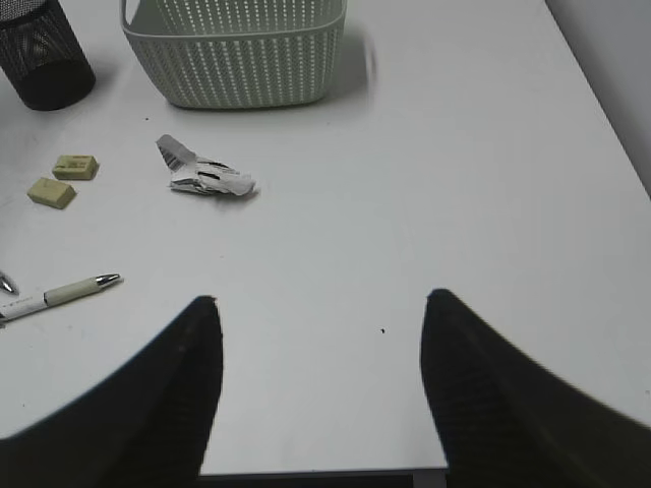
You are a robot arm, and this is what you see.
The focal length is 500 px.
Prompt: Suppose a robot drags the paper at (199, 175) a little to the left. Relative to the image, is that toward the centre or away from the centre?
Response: Away from the centre.

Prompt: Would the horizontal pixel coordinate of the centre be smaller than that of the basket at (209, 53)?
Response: No.

